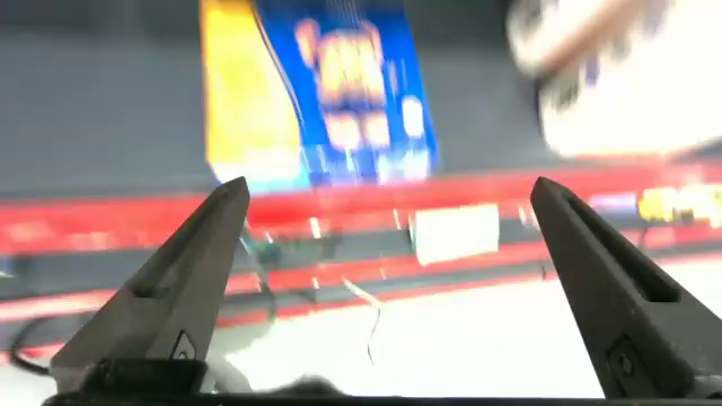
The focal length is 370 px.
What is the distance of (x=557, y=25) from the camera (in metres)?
0.340

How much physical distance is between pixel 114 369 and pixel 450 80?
0.350m

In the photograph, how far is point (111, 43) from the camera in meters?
0.293

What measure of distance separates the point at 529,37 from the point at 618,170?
15.6 centimetres

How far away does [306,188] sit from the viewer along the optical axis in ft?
0.928

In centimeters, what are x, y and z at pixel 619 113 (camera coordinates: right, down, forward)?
(20.7, -7.2, 29.8)

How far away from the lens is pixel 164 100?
287 millimetres

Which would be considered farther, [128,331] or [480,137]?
[480,137]

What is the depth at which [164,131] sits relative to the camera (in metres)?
0.279

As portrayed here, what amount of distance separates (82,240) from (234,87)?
160 millimetres

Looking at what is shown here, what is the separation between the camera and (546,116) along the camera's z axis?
0.354 metres

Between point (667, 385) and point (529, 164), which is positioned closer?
point (667, 385)

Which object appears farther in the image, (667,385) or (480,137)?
(480,137)

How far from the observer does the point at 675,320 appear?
0.236ft

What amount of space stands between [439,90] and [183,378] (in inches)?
13.09

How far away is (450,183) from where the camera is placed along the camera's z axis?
0.326 meters

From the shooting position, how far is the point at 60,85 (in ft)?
0.899

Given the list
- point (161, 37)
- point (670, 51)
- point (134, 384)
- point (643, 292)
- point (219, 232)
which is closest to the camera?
point (134, 384)

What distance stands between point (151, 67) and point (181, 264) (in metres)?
0.271

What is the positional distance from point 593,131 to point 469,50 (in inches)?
5.48

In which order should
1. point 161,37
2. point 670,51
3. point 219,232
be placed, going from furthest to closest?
point 161,37
point 670,51
point 219,232

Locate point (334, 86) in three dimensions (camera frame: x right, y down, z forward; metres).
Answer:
(-0.019, -0.082, 0.263)

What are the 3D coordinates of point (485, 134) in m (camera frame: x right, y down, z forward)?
(0.114, -0.063, 0.344)
